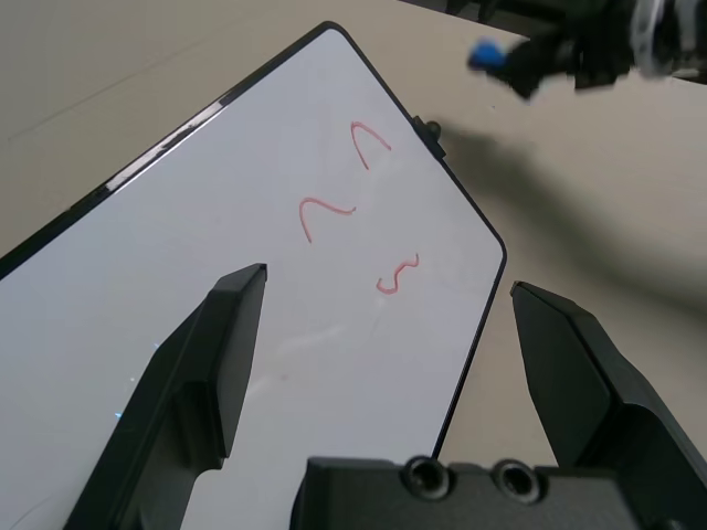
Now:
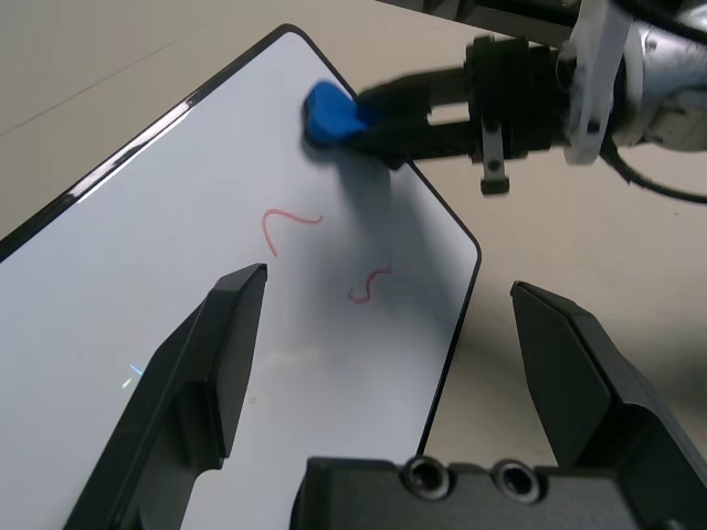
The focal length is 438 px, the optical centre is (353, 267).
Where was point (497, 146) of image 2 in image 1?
moved
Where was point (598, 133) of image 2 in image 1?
moved
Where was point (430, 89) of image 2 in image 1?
moved
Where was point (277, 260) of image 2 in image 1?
[311, 246]
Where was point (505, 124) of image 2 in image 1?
moved
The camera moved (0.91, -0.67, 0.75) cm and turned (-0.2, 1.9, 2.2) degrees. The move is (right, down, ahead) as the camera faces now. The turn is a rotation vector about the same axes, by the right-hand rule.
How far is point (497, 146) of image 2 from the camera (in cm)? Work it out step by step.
In image 1: it moved, so can't triangulate
Depth by eye: about 21.8 cm
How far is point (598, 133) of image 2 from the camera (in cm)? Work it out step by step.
In image 1: it moved, so can't triangulate
Depth by eye: about 19.7 cm
